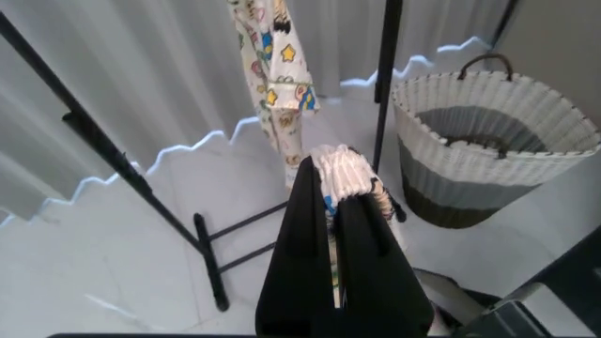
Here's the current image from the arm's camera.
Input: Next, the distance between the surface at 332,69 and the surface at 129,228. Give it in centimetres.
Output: Around 114.5 centimetres.
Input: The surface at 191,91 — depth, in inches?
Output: It's about 51.1 inches away.
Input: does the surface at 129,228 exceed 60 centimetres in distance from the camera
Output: Yes
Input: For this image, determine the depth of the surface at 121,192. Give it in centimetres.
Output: 132.9 centimetres from the camera.
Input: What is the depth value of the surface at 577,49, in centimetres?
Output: 121.8 centimetres, roughly.
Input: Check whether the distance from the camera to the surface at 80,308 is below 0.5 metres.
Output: No
